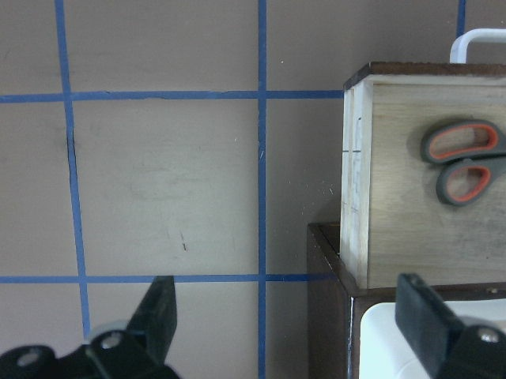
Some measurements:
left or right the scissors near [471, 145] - right
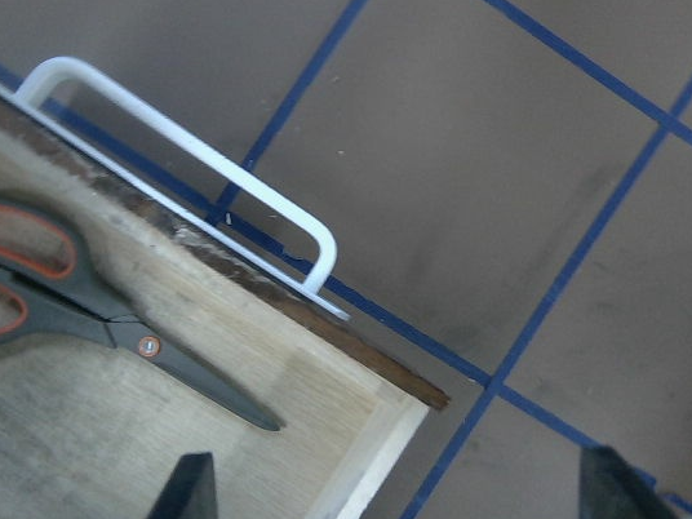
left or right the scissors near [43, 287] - left
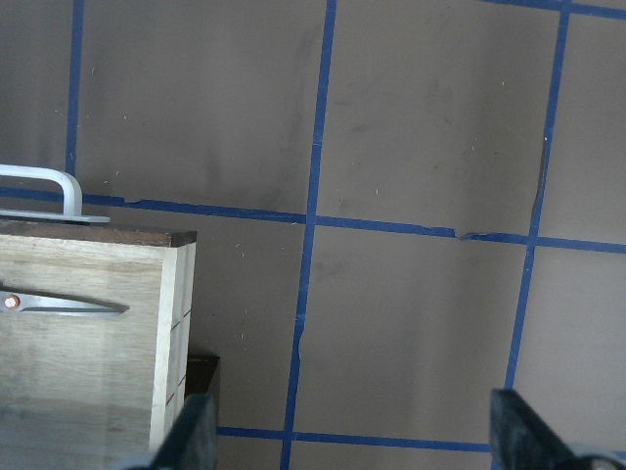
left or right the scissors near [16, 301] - left
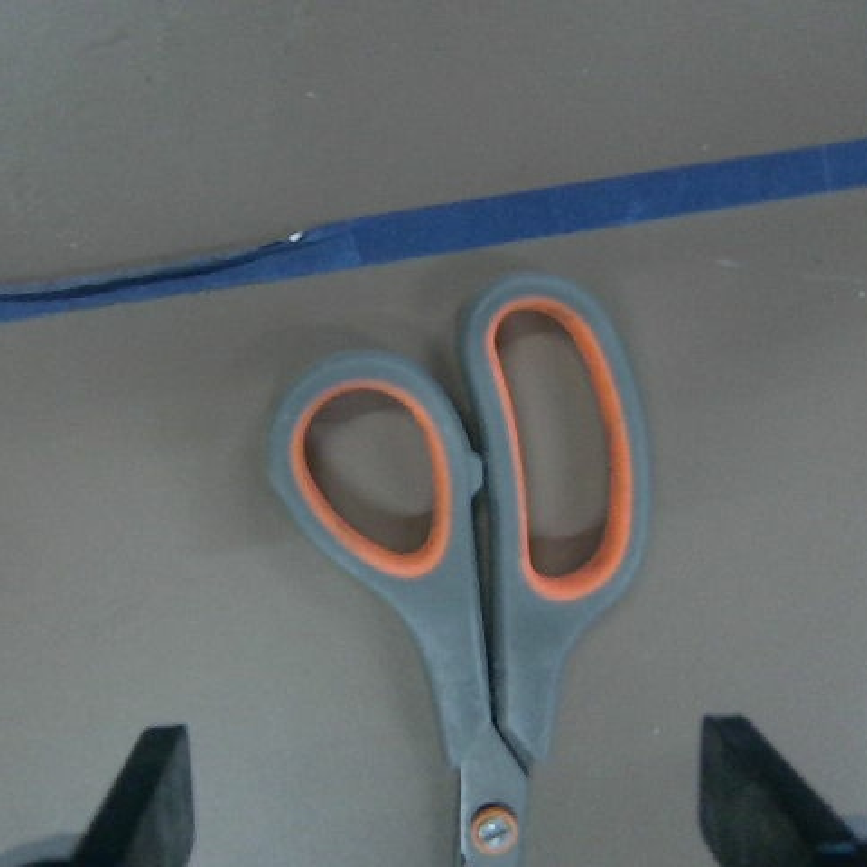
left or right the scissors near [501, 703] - right
